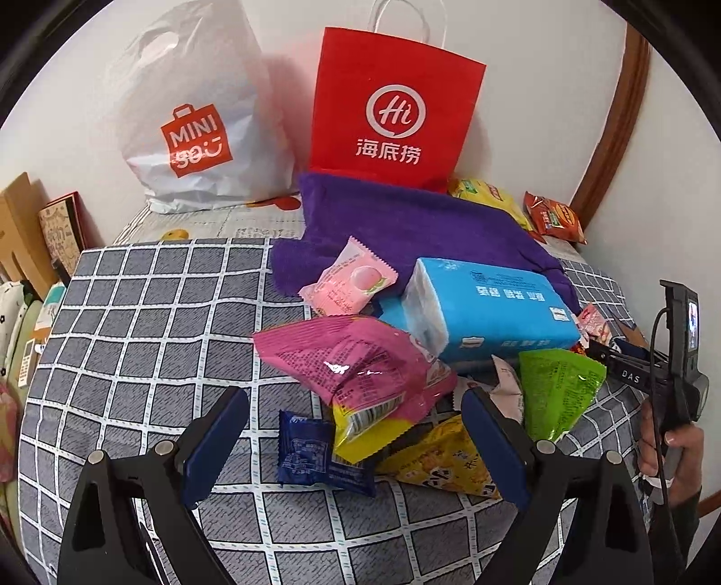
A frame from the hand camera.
Operator: Between the small pink packet located at (352, 283) and the green packet located at (559, 386), what's closest to the camera?
Robot: The green packet
Operator: closer to camera: pixel (125, 319) or pixel (586, 381)?
Robot: Pixel (586, 381)
Operator: depth of the grey checked cloth located at (134, 315)
Use centimetres. Roughly is fine.
Robot: About 20 cm
Operator: I'd like the distance from the camera to the magenta packet located at (355, 365). Use centimetres. Roughly is fine.
Robot: About 14 cm
Operator: Using depth, how far is the blue tissue pack located at (487, 306) from the grey checked cloth located at (134, 315), in centimetres? Roughly is fine.
Robot: About 30 cm
Operator: For this image, determine the depth of the blue tissue pack located at (487, 306). Use centimetres. Roughly is fine.
Robot: About 19 cm
